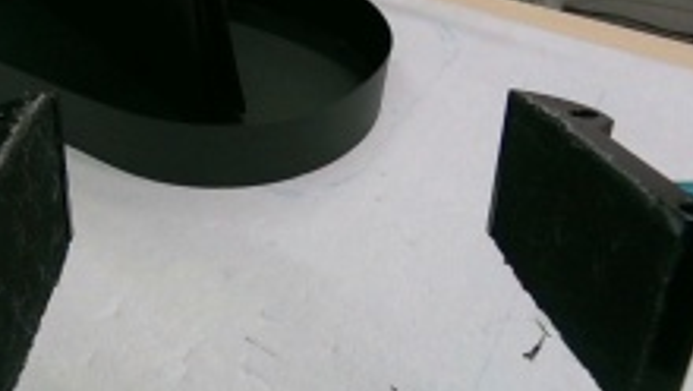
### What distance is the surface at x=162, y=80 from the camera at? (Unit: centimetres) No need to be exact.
30 centimetres

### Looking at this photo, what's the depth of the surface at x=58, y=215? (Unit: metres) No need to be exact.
0.11 metres

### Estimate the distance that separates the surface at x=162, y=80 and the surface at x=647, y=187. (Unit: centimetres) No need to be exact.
25 centimetres

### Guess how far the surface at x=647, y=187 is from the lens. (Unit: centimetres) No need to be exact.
9 centimetres

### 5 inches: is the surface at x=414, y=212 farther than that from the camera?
yep

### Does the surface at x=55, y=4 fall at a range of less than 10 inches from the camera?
nope

